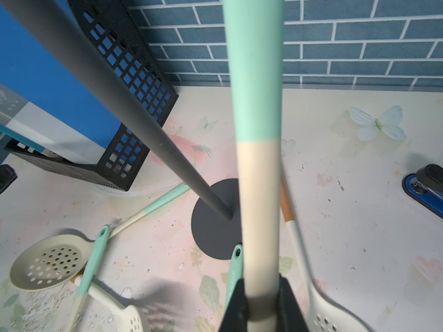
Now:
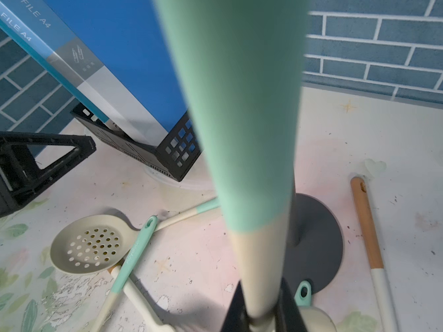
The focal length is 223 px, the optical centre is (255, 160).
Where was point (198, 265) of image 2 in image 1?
[152, 256]
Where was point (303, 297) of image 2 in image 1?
[237, 256]
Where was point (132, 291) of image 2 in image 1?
[97, 291]
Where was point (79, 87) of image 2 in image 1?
[8, 125]
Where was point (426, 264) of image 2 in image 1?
[324, 210]
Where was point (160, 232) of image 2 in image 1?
[115, 238]
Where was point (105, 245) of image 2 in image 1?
[64, 261]
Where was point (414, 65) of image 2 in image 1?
[307, 58]
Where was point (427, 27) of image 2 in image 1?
[305, 28]
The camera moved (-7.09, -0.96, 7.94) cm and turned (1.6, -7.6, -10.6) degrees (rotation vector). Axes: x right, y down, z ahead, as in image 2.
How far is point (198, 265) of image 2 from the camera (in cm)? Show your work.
Same point in image 1: (152, 256)
Lens distortion: small, but non-square pixels can throw off triangulation
Estimated depth ≈ 34.3 cm
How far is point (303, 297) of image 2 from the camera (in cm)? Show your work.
Same point in image 1: (237, 256)
Lens distortion: small, but non-square pixels can throw off triangulation
Estimated depth ≈ 29.4 cm
